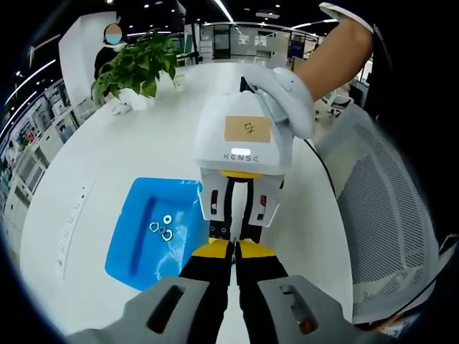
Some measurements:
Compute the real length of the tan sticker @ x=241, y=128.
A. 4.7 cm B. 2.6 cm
B
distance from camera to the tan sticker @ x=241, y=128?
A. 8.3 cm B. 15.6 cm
A
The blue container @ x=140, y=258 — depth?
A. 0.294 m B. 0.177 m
B
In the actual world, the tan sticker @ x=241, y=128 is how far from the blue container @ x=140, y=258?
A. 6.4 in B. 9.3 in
B
